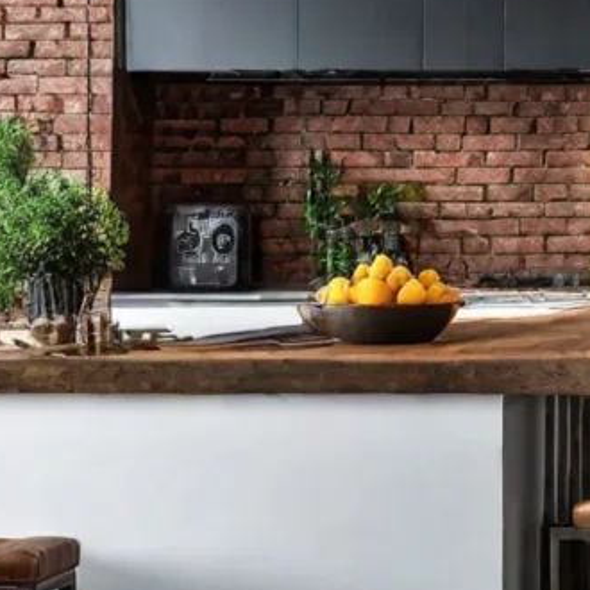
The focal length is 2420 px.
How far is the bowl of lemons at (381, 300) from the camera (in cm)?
555.9
